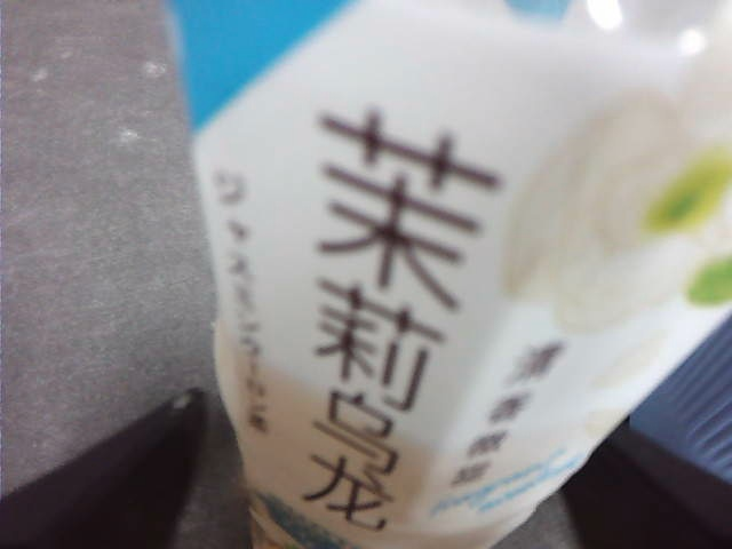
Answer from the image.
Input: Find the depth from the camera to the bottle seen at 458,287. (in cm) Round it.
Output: 4
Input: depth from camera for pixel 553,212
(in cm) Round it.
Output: 4
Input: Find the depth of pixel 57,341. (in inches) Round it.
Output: 8
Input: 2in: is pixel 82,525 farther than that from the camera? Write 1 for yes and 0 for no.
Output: 1
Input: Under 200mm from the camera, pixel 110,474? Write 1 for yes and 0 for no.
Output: 1
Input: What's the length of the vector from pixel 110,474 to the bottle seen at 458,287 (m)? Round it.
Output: 0.07
